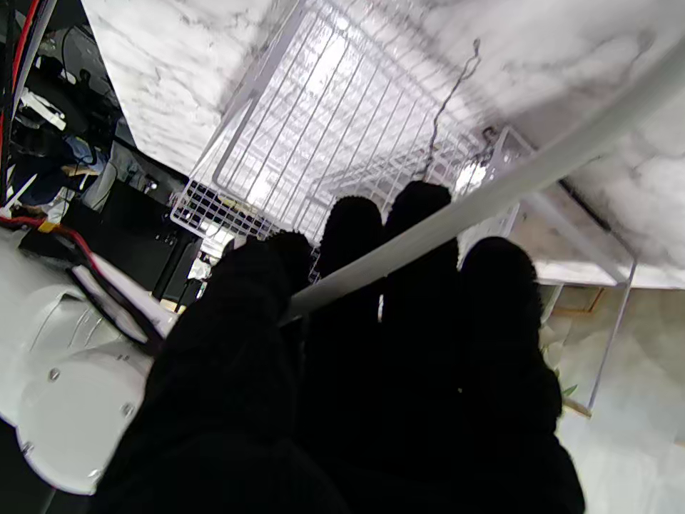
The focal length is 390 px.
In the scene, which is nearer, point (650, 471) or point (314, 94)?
point (314, 94)

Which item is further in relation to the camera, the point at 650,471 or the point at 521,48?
the point at 650,471

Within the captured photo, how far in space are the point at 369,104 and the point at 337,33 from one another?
92mm

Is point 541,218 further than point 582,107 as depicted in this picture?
Yes

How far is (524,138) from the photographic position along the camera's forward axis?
33.2 centimetres

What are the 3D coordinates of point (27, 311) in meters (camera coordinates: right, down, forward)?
(-0.194, 0.033, 0.229)

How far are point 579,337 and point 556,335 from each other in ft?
0.149

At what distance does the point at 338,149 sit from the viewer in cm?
48.4

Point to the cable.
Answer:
(451,220)

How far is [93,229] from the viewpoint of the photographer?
105.1 centimetres

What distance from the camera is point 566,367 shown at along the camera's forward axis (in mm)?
735

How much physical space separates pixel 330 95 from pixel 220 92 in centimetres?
16.8

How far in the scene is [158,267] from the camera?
1.220m

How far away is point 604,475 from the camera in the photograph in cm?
58.8

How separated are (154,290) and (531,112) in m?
1.178

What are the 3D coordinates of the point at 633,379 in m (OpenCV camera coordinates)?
(0.469, 0.198, 0.634)

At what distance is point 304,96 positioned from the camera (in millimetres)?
404

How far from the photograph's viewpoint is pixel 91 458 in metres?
0.200
